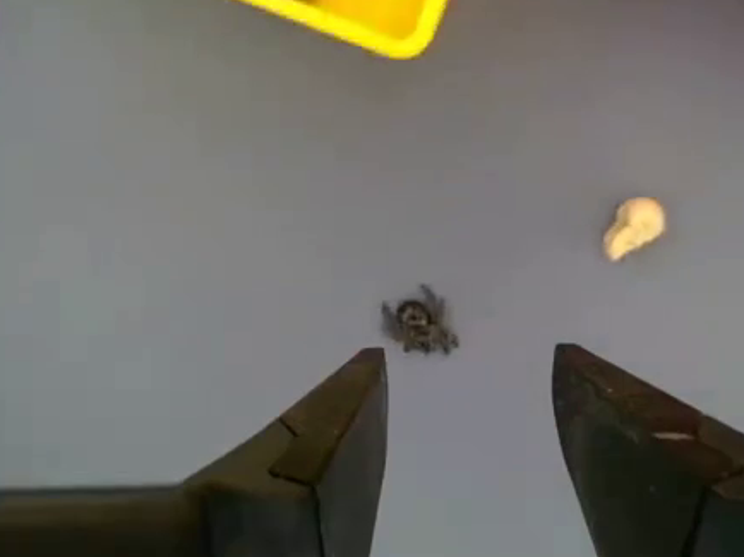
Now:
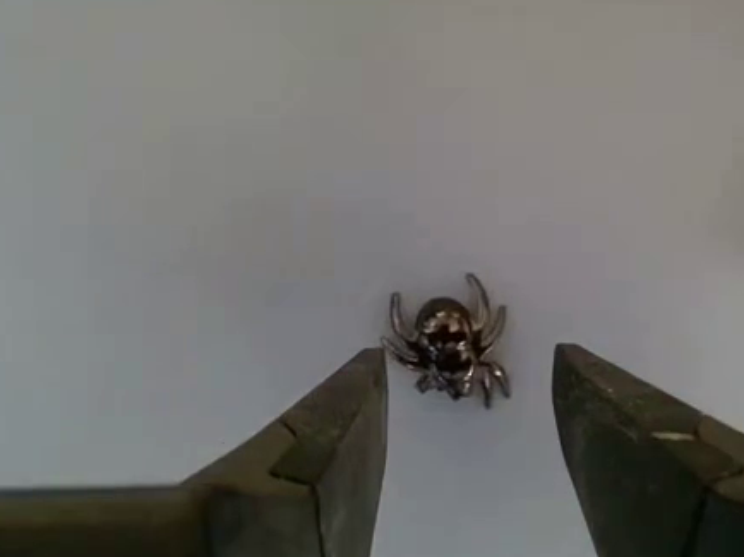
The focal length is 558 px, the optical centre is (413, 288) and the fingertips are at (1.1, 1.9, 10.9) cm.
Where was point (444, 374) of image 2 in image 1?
[417, 339]
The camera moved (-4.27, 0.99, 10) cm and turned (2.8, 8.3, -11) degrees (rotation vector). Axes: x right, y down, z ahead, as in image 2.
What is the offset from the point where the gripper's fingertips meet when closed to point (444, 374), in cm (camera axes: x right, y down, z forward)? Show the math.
In image 1: (417, 339)
Lens distortion: small
With the camera's turn undone = (417, 339) rotated by (-2.8, -8.3, 11) degrees = (323, 359)
Parallax in x = 323 - 444 = -121 px
Pixels from centre = 323 - 413 = -90 px
Depth = (focal length · move right - pixels from centre · move ahead) / parallax = (558 · (-4.27) - (-90) · 10) / (-121) = (-2382.66 - (-900)) / (-121) = -1482.66 / (-121) = 12.3 cm
Right of the camera = (x - centre x) · depth / focal length = (444 - 413) · 12.3 / 558 = 0.7 cm
Down from the camera = (y - centre y) · depth / focal length = (374 - 288) · 12.3 / 558 = 1.9 cm
From the fingertips = (right, down, depth) - fingertips = (0.7, 1.9, 12.3) - (1.1, 1.9, 10.9) = (-0.4, 0.0, 1.4) cm
If I closed now, would that point be between the fingertips? maybe
